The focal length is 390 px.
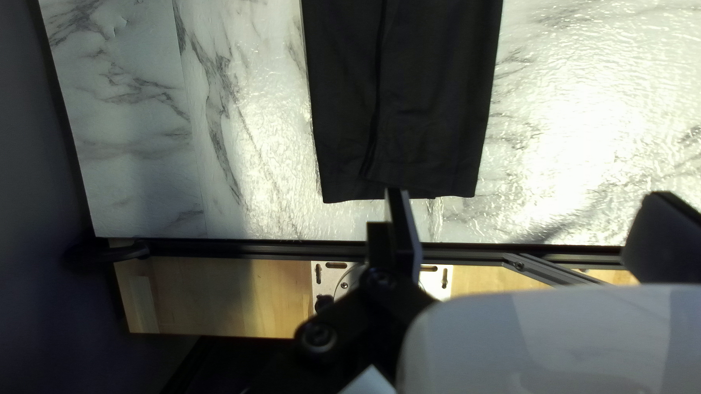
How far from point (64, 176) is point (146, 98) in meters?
0.159

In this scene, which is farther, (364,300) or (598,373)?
(364,300)

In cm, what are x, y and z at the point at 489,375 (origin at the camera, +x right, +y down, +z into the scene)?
(2.3, 2.9, 6.8)

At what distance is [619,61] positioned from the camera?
0.423 metres

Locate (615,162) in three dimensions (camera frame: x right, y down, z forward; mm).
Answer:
(302, -52, 459)

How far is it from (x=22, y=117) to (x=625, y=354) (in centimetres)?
59.9

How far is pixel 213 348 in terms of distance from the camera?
91.6 cm

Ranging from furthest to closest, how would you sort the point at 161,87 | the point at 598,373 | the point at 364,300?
the point at 161,87
the point at 364,300
the point at 598,373

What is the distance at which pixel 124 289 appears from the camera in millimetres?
584

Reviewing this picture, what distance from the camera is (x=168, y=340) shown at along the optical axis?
30.31 inches

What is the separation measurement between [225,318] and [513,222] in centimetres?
42.0

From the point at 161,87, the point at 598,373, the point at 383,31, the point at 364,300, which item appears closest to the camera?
the point at 598,373

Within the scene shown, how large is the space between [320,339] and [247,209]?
441 mm

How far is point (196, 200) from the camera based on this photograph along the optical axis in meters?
0.518

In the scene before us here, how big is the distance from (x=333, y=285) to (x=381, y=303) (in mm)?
454

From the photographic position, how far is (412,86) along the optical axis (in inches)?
17.48

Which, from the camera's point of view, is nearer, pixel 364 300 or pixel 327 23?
pixel 364 300

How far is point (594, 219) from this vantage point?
0.483m

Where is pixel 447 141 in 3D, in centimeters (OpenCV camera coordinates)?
(10.9, -7.7, 46.0)

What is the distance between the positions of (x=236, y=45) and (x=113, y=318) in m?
0.458

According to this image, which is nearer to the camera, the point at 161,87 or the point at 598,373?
the point at 598,373

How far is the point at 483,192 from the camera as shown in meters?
0.483

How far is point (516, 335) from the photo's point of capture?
0.242 feet
